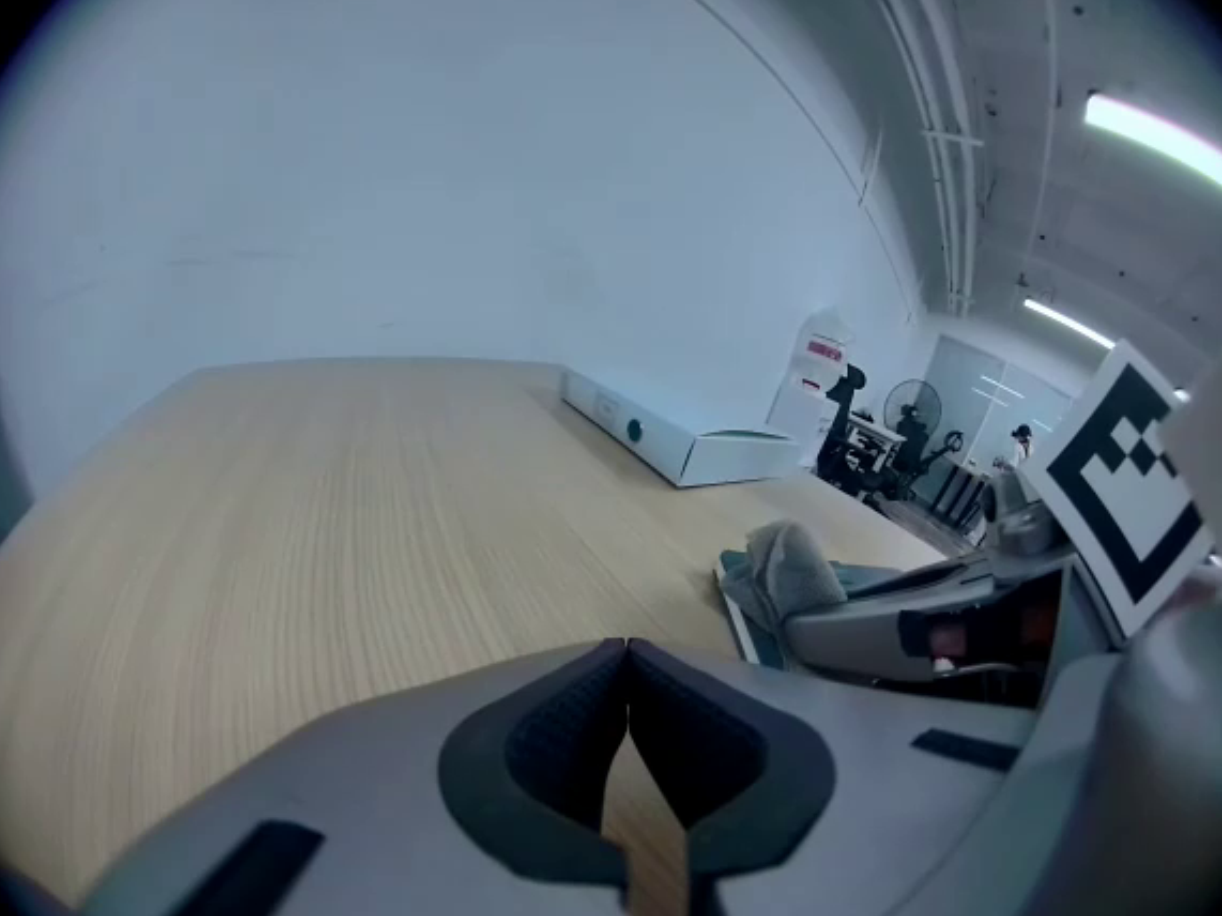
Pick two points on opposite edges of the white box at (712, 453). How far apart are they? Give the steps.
Physical size ≈ 27.5 cm
Edge pixels: (590, 418), (781, 474)
Apparent size = √((781 - 590)² + (474 - 418)²) = 199 px
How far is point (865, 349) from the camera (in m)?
2.158
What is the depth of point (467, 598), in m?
0.156
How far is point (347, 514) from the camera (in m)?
0.178
